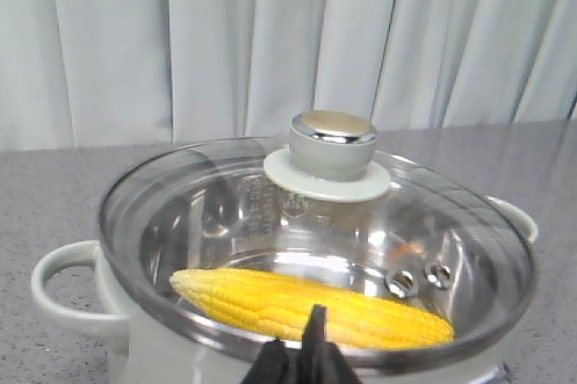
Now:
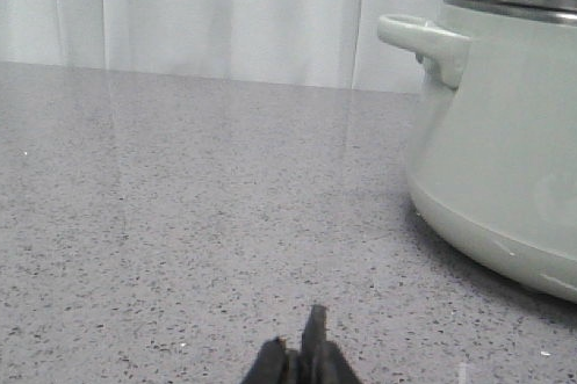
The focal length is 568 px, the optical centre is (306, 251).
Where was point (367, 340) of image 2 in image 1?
out of view
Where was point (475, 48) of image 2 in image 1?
[133, 331]
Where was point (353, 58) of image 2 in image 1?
[70, 117]
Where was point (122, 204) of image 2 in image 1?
out of view
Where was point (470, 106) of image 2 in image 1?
[142, 377]
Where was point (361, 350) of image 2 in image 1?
out of view
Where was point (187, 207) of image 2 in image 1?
out of view
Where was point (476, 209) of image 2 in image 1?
out of view
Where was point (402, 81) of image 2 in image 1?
[131, 134]
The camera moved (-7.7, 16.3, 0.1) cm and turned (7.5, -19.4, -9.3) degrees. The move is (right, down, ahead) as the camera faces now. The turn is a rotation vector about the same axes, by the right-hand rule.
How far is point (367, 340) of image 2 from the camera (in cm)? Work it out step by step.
Same point in image 1: out of view, so can't triangulate
Depth by eye ≈ 25.5 cm
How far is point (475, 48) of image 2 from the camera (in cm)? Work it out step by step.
Same point in image 1: (133, 331)
Lens distortion: small
Corrected for the turn = (133, 331) rotated by (-7.5, 19.4, 9.3) degrees = (312, 390)
Parallax in y = 390 - 48 = 342 px
Pixels from centre = 390 - 251 = 139 px
Depth = (focal length · move down - pixels from centre · move ahead) / parallax = (568 · 16.3 - 139 · 0.1) / 342 = (9258.4 - 13.9) / 342 = 9244.5 / 342 = 27.0 cm
